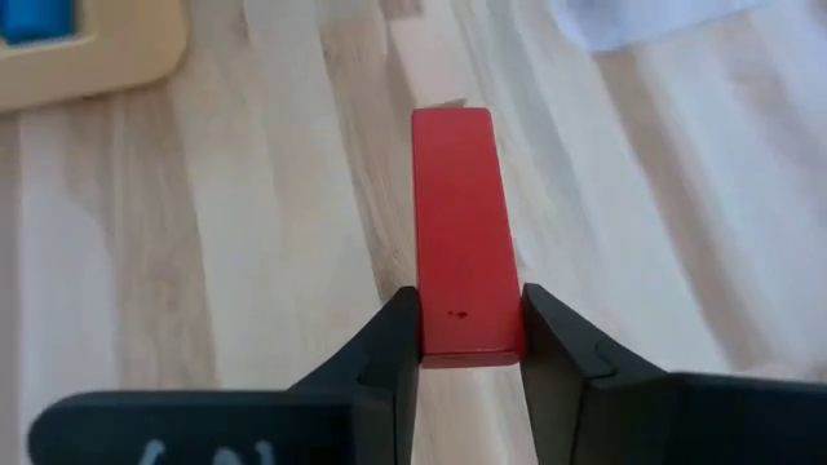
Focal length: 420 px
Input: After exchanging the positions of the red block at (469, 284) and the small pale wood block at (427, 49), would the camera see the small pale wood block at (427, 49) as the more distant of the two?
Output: no
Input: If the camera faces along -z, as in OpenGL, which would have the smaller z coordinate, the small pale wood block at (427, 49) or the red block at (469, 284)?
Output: the small pale wood block
